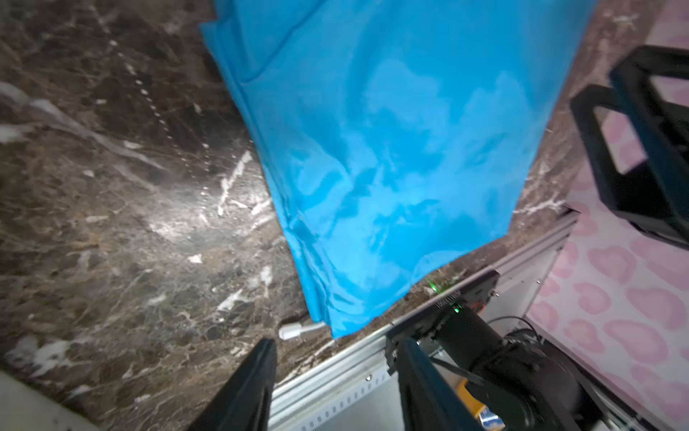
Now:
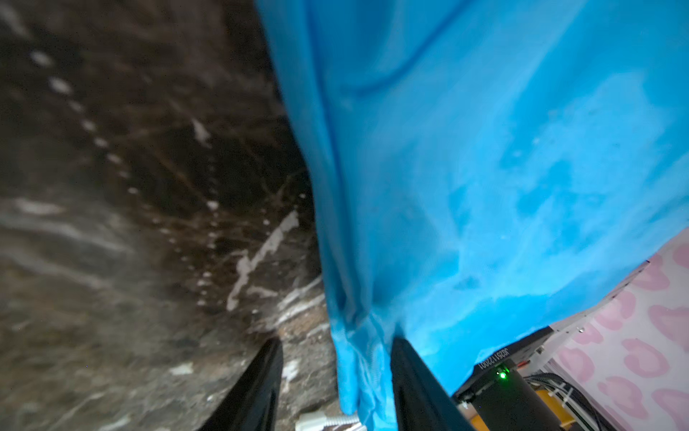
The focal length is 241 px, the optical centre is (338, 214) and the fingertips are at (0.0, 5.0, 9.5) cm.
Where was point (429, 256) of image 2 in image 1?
[333, 176]
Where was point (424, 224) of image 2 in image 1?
[325, 158]
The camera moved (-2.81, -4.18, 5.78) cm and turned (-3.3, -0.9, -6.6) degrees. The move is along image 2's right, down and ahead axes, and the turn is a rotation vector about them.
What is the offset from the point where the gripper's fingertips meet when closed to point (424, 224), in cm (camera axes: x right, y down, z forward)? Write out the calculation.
Match in image 1: (325, 158)
Lens distortion: small
Without the rotation = (325, 158) rotated by (3.3, 0.9, 6.6) degrees = (336, 142)
Shift in x = 336 − 424 = -88 px
Pixels from centre = 336 − 338 = -2 px
Depth = (focal length × move right − pixels from centre × move ahead) / shift = (241 × (-2.81) − (-2) × 5.78) / (-88) = (-677.21 − (-11.56)) / (-88) = -665.65 / (-88) = 7.6 cm
Right of the camera = (x − centre x) × depth / focal length = (424 − 338) × 7.6 / 241 = 2.7 cm
Down from the camera = (y − centre y) × depth / focal length = (224 − 214) × 7.6 / 241 = 0.3 cm
Offset = (right, down, depth) − fingertips = (2.7, 0.3, 7.6) − (0.0, 5.0, 9.5) = (2.7, -4.7, -1.9) cm
Is that point where the fingertips would close? no
